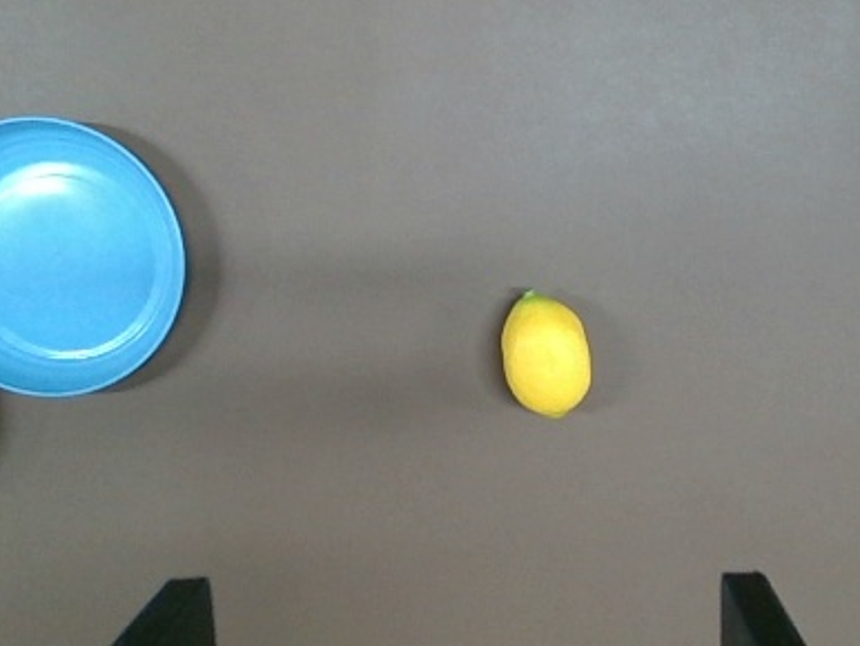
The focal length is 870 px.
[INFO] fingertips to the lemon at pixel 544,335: 16.1 in.
